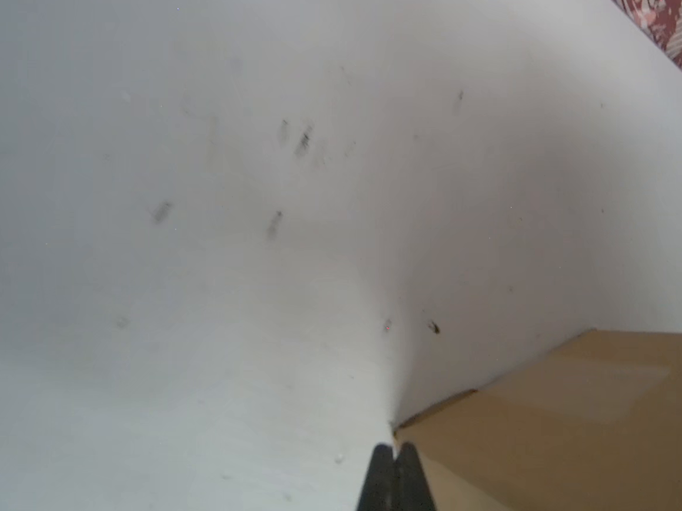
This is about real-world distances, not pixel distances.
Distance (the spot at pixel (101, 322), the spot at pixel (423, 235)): 5 inches
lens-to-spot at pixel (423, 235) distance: 7 inches
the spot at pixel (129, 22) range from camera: 6 inches
